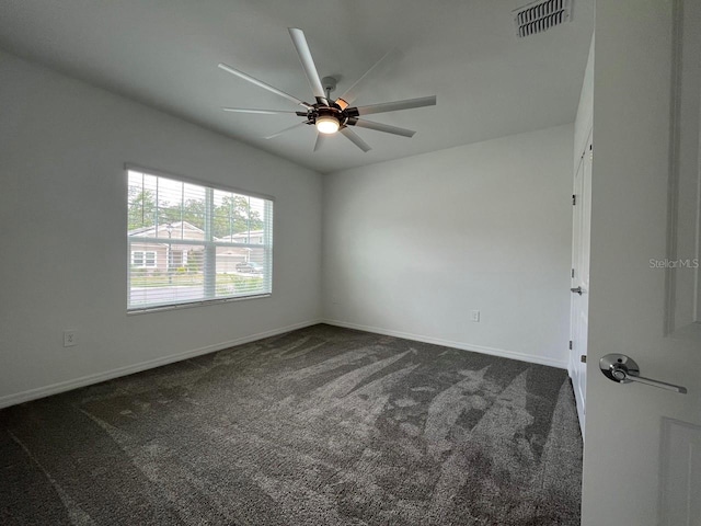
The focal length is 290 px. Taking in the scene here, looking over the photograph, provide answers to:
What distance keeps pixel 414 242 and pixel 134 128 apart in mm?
3524

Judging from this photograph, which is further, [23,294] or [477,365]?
[477,365]

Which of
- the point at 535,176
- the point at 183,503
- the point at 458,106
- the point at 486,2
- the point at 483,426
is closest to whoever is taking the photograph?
the point at 183,503

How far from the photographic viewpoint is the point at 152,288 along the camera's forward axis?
10.0 ft

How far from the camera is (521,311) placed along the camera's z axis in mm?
3455

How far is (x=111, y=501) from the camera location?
4.58 ft

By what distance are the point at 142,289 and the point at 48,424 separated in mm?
1295

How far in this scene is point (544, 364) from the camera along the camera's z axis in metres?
3.29

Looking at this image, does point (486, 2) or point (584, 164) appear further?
point (584, 164)

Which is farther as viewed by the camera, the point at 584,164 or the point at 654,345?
the point at 584,164

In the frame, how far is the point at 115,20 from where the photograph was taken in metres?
1.86

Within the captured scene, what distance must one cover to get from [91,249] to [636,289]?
3.58 meters

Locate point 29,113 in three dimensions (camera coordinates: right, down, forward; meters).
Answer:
(-2.54, -1.18, 2.27)

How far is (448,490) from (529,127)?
3562mm

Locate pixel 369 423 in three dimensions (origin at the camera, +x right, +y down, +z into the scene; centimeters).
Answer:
(14, 117, 210)

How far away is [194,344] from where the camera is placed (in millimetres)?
3387

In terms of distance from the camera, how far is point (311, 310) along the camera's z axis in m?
5.04

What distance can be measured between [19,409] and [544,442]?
150 inches

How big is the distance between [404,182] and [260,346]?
10.1ft

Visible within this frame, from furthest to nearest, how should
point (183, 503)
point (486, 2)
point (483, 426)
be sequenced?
point (483, 426)
point (486, 2)
point (183, 503)

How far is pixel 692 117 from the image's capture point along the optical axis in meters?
0.63

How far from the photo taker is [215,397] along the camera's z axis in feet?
8.02

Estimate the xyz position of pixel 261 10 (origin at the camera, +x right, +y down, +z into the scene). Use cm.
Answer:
(-55, -155, 177)
